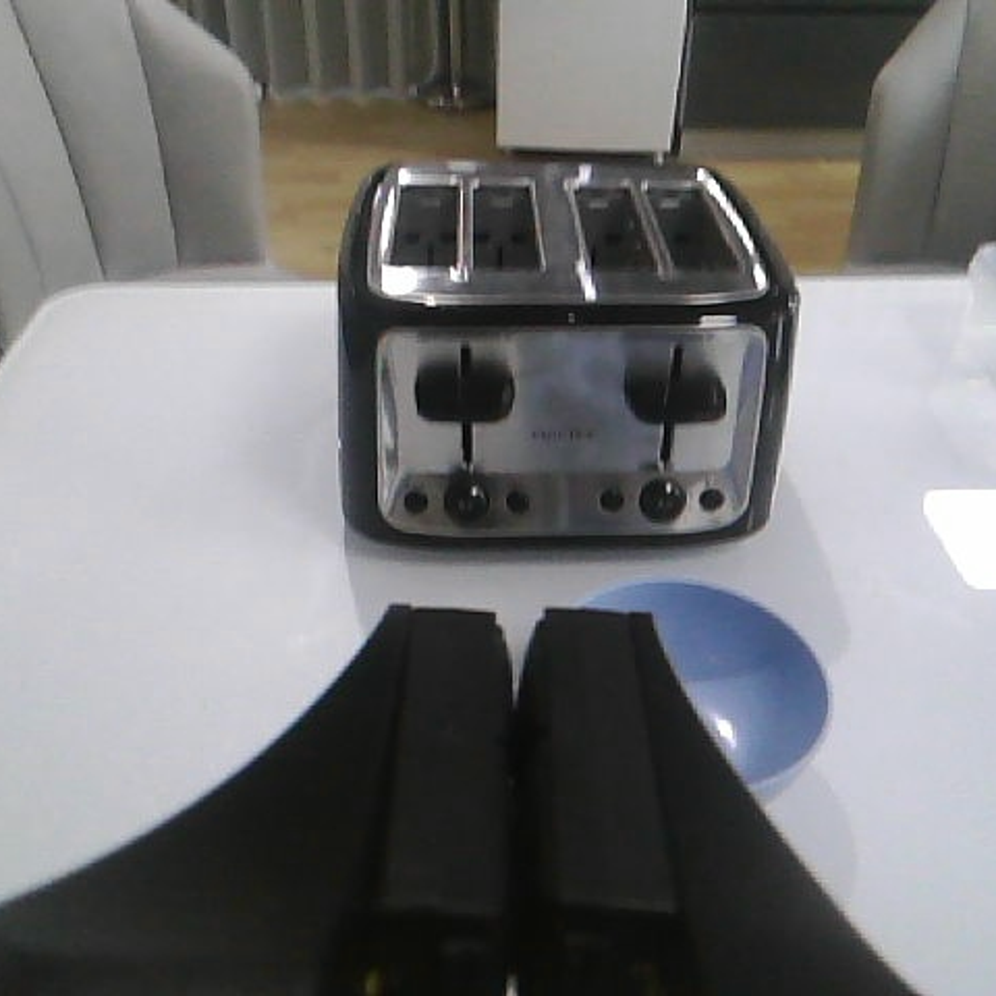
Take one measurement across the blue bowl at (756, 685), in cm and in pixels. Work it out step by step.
Physical size ≈ 11.4 cm
Edge pixels: (658, 582), (810, 752)
Size in pixels = √((810 - 658)² + (752 - 582)²) = 228 px
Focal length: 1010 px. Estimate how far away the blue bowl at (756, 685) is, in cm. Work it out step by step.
Depth = focal length × physical size / size in pixels = 1010 × 11.4 / 228 = 50.5 cm
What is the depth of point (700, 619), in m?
0.529
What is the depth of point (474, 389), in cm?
54.4
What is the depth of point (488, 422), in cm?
54.0
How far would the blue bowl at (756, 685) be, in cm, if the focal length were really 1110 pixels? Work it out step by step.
Depth = focal length × physical size / size in pixels = 1110 × 11.4 / 228 = 55.5 cm
